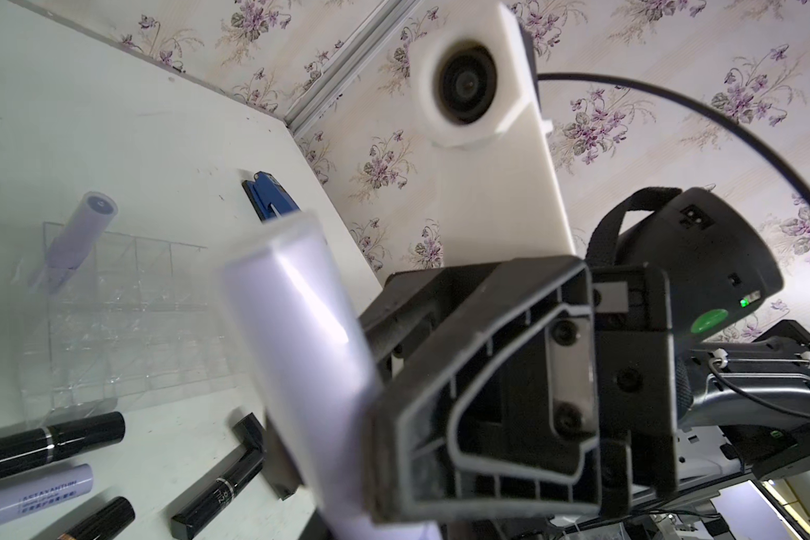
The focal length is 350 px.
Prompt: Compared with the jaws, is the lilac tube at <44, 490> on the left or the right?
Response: I'm going with left.

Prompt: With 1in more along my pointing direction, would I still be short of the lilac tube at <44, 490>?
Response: Yes.

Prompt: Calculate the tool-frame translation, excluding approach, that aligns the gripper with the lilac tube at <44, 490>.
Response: It's 7.9in to the left and 3.7in down in the gripper's frame.

